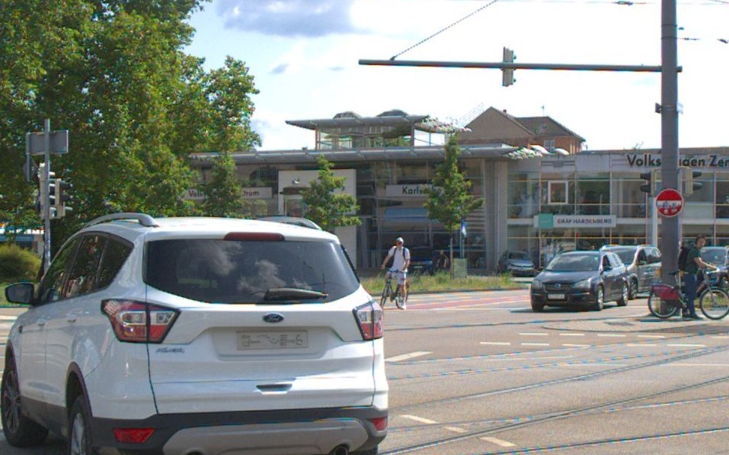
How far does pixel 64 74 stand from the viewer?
52485 millimetres

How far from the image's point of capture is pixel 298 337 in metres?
6.38

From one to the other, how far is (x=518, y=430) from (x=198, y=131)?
4465 centimetres

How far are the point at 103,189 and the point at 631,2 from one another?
37688 mm

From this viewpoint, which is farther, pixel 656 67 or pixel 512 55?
pixel 512 55

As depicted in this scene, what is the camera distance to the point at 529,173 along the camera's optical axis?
78116 millimetres

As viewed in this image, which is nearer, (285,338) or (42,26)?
(285,338)

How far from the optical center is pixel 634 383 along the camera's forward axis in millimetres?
13643

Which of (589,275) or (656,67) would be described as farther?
(589,275)

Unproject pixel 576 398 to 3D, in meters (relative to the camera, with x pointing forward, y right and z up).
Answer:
(12.36, 2.17, -1.67)

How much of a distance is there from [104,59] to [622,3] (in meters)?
31.5

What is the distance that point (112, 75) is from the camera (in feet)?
163

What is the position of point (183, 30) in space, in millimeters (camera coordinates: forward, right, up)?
(56846, -8521, 8821)

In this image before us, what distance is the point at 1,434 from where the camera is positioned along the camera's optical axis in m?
9.84

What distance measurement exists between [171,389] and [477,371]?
924 cm

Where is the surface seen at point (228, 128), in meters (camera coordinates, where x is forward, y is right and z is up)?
(56.15, -6.30, 4.37)

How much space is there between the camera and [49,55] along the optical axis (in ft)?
149

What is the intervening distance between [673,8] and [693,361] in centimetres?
1272

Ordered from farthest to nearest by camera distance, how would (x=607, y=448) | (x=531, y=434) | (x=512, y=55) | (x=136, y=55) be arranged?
(x=136, y=55)
(x=512, y=55)
(x=531, y=434)
(x=607, y=448)

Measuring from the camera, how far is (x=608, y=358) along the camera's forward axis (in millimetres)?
16702

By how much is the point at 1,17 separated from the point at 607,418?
42.0 metres

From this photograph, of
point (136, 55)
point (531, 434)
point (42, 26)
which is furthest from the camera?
point (136, 55)

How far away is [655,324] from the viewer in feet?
75.5
